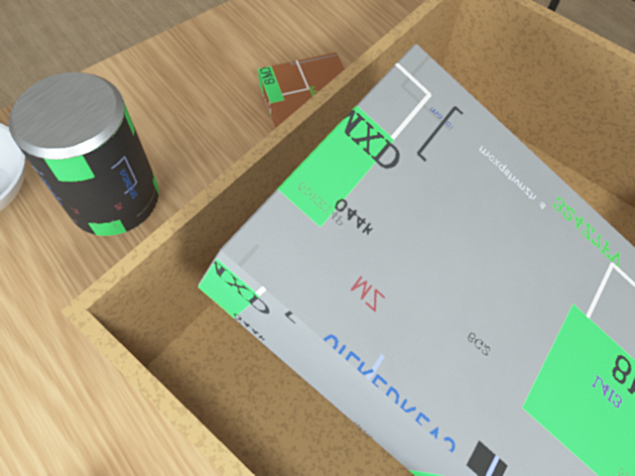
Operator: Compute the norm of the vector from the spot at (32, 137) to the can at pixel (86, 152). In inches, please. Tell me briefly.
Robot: Around 1.4 inches.
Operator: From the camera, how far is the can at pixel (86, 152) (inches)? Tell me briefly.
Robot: About 13.5 inches.
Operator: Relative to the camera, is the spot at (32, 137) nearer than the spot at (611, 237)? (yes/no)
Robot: no
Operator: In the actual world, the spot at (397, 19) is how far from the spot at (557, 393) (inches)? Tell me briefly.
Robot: The distance is about 17.4 inches.
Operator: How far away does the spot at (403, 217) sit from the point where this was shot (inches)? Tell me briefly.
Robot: Roughly 9.5 inches from the viewpoint.
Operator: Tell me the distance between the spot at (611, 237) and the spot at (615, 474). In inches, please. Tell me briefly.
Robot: approx 4.5 inches
